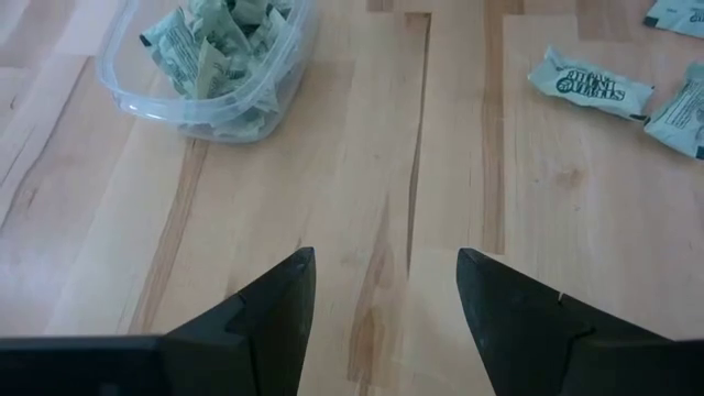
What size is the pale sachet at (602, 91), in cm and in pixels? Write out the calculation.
Actual size ≈ 5.7 cm
Edge pixels: (537, 66), (643, 107)
Size in the image = √((643 − 537)² + (107 − 66)²) = 114 px
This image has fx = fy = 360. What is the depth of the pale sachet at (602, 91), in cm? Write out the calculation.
Depth = focal length × actual size / size in the image = 360 × 5.7 / 114 = 18.0 cm
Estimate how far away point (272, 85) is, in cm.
18.0
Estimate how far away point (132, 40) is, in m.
0.25
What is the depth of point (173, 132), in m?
0.21
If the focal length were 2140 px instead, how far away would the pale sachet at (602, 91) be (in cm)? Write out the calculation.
Depth = focal length × actual size / size in the image = 2140 × 5.7 / 114 = 107.0 cm
